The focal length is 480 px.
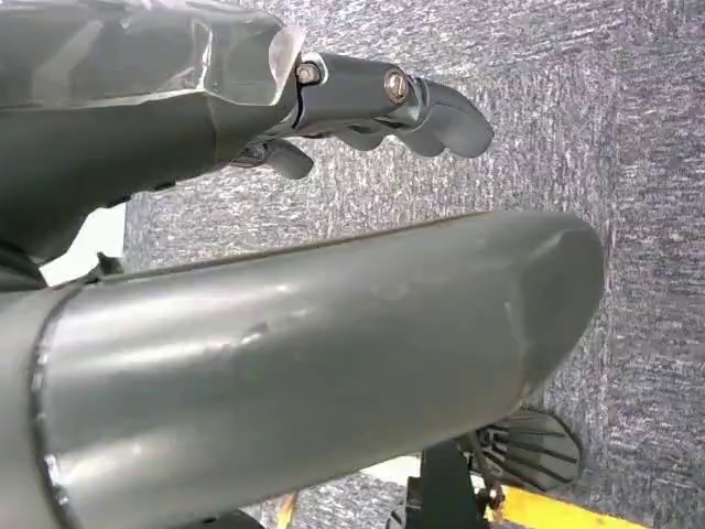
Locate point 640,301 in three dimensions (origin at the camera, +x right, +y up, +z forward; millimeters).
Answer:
(343, -44, 560)

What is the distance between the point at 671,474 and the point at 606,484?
7.3 centimetres

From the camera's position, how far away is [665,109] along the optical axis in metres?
0.55

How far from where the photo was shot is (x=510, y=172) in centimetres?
66.2

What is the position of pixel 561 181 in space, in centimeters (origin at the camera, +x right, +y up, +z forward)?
(27.3, 10.9, 62.1)

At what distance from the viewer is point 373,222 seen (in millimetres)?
796

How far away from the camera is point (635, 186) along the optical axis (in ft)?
1.86

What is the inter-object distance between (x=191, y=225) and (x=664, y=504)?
0.98 m

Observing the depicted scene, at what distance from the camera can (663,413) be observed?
1.781ft

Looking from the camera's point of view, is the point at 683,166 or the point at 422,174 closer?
the point at 683,166

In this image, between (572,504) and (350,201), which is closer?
(572,504)

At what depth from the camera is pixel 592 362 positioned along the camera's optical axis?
589 mm

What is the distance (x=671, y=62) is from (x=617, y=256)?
0.23m

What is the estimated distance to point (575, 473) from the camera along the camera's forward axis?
59.1cm

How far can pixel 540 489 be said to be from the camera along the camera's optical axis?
615mm

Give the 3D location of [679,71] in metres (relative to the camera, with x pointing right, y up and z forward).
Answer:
(0.380, 0.225, 0.546)

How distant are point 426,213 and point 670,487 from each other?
465 mm

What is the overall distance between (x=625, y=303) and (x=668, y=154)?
18.1 centimetres

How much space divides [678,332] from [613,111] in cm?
27.6

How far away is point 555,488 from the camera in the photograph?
0.61 meters
